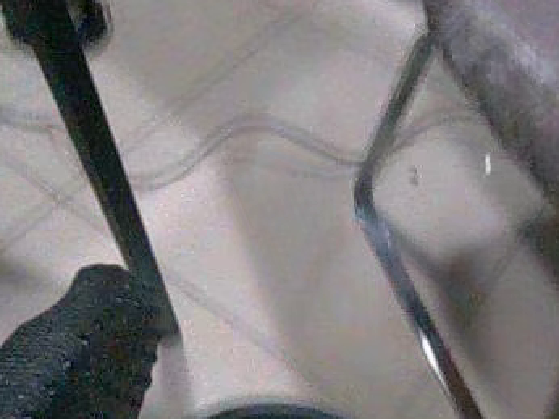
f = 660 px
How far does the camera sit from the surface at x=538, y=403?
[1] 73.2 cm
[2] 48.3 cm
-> [1]
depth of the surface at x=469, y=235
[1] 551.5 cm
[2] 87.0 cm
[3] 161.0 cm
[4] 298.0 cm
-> [2]
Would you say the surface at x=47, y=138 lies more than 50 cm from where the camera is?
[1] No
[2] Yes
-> [2]
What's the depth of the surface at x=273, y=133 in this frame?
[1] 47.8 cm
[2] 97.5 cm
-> [2]
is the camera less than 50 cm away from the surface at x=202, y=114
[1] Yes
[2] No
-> [2]
